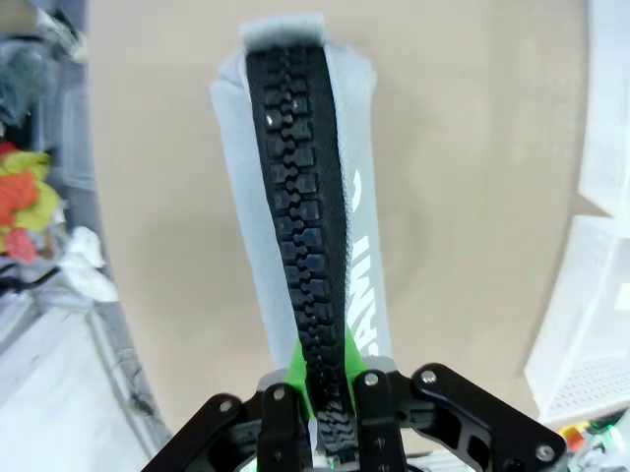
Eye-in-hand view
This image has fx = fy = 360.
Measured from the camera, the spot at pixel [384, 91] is 24.8cm away.
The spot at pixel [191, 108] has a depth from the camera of 25.6cm.
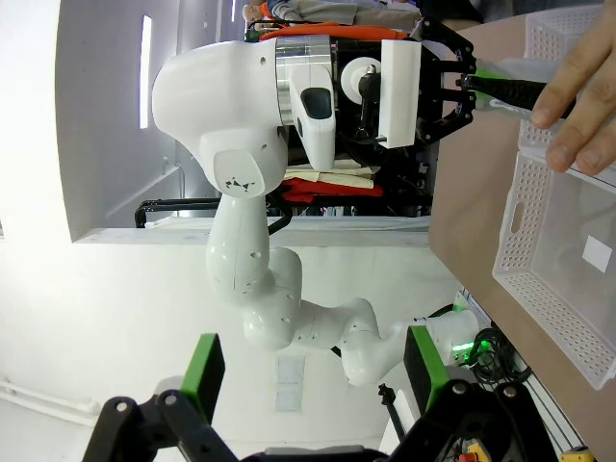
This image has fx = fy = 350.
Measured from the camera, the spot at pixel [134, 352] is 200.1cm away.
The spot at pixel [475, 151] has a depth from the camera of 69.2cm.
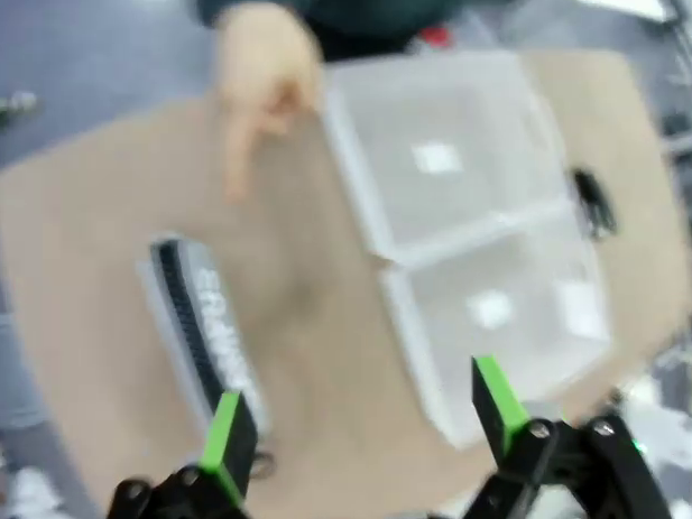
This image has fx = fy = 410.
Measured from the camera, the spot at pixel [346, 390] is 45.9cm away.
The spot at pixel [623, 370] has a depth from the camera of 59.1cm.
